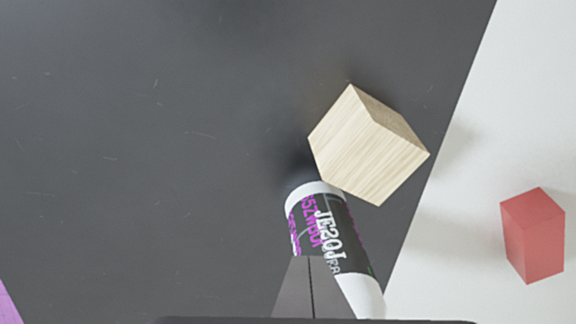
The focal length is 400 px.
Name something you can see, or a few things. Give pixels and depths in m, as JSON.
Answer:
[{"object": "block", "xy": [365, 147], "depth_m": 0.269}, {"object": "bottle", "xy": [336, 240], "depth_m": 0.299}]

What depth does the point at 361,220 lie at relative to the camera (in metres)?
0.394

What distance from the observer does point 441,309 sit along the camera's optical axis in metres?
0.519

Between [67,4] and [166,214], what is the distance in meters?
0.182

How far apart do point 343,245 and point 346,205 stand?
5.5cm

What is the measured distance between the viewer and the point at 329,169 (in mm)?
278

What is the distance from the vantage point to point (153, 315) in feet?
1.430

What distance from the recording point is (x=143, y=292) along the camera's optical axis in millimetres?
411

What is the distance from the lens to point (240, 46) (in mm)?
271

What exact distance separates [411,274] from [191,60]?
34.8cm

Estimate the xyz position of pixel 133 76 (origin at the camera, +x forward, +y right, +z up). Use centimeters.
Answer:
(27.2, -10.6, 5.9)

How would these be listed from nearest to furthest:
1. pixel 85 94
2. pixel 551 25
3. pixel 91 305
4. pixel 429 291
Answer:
pixel 85 94
pixel 551 25
pixel 91 305
pixel 429 291

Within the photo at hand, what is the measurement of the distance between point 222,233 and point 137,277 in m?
0.102

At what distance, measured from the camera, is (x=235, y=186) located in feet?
1.129

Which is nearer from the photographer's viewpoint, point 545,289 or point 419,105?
point 419,105

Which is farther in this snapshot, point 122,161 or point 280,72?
point 122,161

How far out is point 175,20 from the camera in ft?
0.835

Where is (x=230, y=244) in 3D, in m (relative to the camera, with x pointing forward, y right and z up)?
(0.387, -0.056, -0.080)
